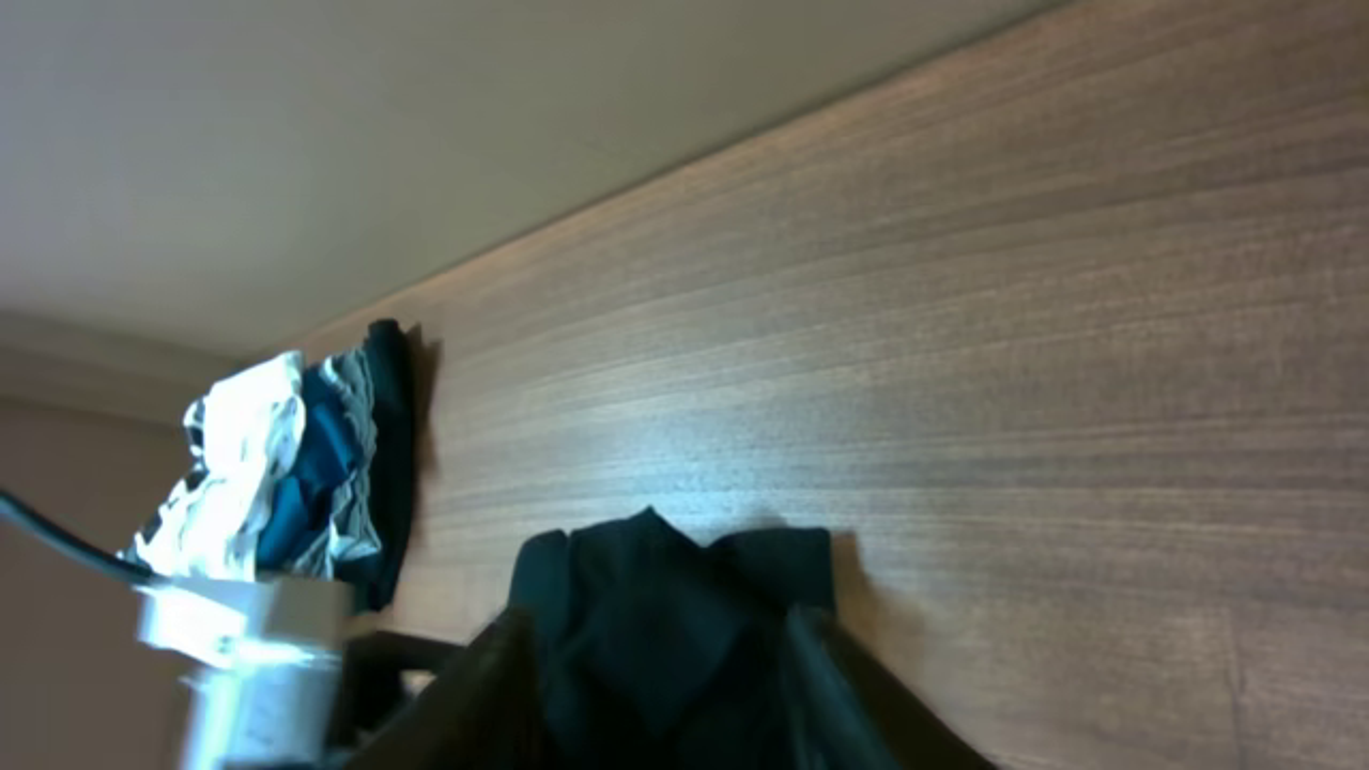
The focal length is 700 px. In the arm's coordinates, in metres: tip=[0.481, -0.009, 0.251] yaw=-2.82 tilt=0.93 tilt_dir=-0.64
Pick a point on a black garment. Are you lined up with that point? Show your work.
Black garment: pixel (657, 610)
Spot straight below the gripper: (1049, 607)
Error right in the picture ≈ -0.160 m
Error up in the picture ≈ -0.003 m
Picture right, in the arm's axes = (cos(yaw), sin(yaw)) = (cos(-2.82), sin(-2.82)) = (-0.949, -0.316)
Picture up, in the arm's axes = (-sin(yaw), cos(yaw)) = (0.316, -0.949)
Move = error right × picture right + error up × picture up = -0.160 × (-0.949, -0.316) + (-0.003) × (0.316, -0.949) = (0.151, 0.053) m
New position = tip + move = (0.481, -0.009) + (0.151, 0.053) = (0.632, 0.044) m
Length of the move = √(0.151² + 0.053²) = 0.160 m
Lined up (within 0.02 m)? 0.160 ≥ 0.02, so no
